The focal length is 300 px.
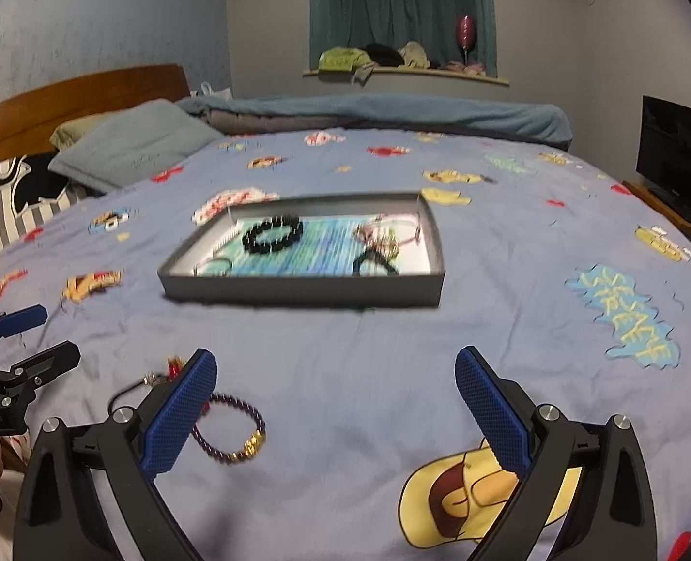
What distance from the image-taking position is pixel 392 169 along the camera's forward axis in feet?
2.048

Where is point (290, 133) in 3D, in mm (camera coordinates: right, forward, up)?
(-212, 1060, 577)

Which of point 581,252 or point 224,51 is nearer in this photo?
point 581,252

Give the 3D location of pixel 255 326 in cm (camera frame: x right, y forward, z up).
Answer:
(-7.8, 24.8, -4.0)

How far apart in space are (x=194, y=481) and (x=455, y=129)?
1.261 metres

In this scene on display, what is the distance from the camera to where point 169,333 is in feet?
0.786

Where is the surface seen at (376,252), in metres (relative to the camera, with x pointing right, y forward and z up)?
(0.035, 0.332, 0.031)

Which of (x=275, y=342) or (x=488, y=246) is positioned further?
(x=488, y=246)

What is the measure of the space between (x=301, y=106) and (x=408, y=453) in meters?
1.302

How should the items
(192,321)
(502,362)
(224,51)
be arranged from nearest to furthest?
(502,362) < (192,321) < (224,51)

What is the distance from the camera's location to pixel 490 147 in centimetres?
83.0

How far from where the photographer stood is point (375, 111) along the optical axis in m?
1.072

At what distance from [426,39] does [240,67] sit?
5.632ft

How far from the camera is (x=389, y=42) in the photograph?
207.9cm

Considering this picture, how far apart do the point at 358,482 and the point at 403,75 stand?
7.937ft

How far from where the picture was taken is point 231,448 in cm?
15.9

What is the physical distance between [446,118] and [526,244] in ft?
3.043

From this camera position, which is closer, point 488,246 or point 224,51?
point 488,246

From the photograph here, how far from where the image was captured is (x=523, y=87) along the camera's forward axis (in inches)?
64.80

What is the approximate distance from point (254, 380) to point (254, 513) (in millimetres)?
98

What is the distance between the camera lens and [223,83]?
74.14 inches

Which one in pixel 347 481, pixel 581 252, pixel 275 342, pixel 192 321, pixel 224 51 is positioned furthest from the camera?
pixel 224 51

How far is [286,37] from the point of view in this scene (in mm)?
1751
